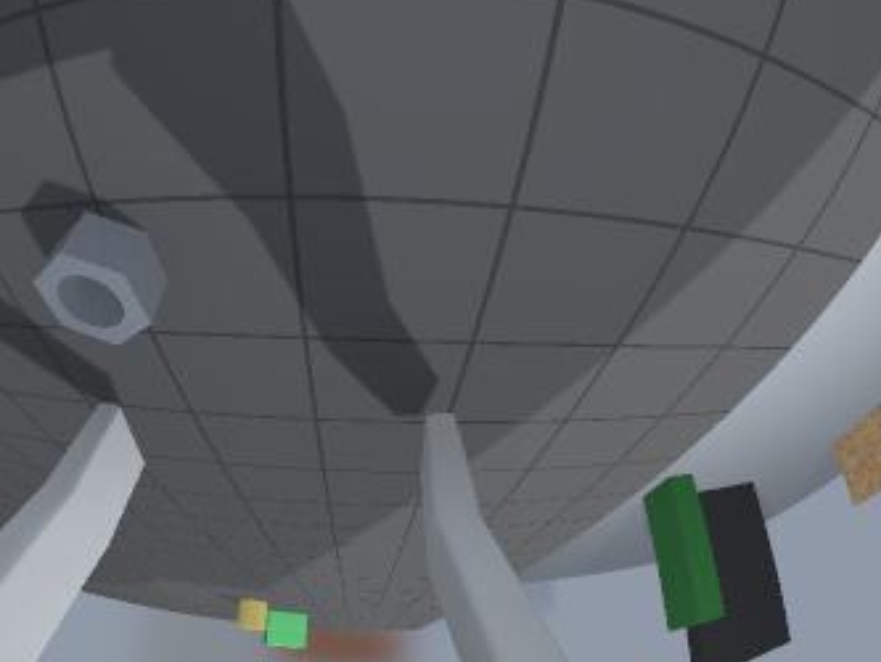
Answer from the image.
1. How far off are the gripper fingertips from the nut at x=112, y=263? [m]
0.058 meters.
2. how far left or right do the fingers have to go to be in line with the spot at pixel x=392, y=414
[m]
Right 0.029 meters.
3. How far into the scene is the cap at x=252, y=615, counting from the camera? [m]
0.415 meters.
4. Forward distance along the gripper's pointing direction, fingertips to the spot at pixel x=522, y=379? [m]
0.005 meters.
5. what sideways move puts the gripper in line with the cap at x=252, y=615? [m]
Left 0.106 meters.
